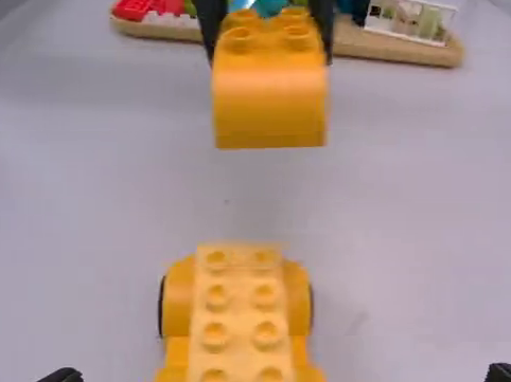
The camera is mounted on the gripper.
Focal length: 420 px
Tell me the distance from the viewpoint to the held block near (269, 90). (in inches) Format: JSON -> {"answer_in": 4.6}
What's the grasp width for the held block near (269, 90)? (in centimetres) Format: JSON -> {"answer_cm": 3.3}
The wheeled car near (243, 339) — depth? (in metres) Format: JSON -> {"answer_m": 0.131}
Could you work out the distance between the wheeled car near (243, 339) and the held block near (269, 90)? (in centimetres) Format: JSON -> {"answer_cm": 7.5}
